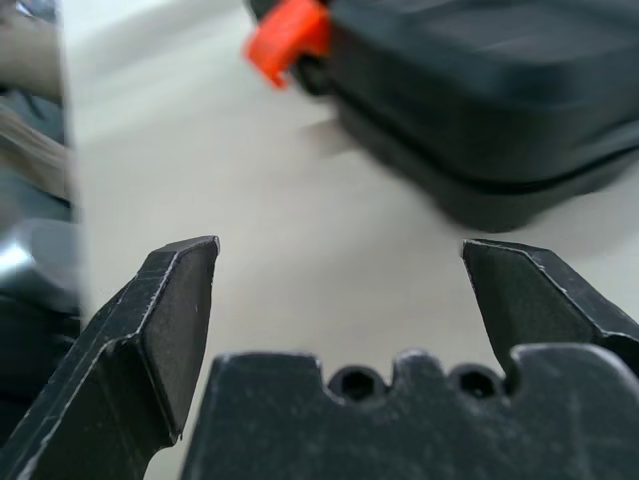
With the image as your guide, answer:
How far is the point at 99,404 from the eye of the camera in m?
0.054

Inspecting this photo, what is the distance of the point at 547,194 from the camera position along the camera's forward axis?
5.50 inches

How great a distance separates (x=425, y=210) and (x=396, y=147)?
3.0 cm

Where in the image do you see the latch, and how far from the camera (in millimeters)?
(285, 41), 170 millimeters

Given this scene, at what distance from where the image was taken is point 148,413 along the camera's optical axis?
0.064m

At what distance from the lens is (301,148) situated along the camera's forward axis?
20.4cm

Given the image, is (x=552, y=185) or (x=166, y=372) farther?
(x=552, y=185)

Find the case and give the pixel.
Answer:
[499, 90]

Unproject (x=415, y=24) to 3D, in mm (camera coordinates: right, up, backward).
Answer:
(36, 77, -144)

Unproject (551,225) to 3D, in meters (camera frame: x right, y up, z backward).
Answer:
(0.093, 0.005, -0.157)

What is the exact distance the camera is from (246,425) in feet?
0.147

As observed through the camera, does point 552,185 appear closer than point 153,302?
No

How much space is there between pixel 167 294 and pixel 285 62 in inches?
5.44

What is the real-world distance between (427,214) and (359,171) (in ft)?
0.131

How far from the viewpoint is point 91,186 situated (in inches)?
8.49

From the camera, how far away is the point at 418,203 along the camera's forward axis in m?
0.174

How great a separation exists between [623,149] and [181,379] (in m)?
0.163

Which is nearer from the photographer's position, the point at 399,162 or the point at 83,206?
the point at 399,162

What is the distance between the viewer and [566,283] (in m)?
0.068
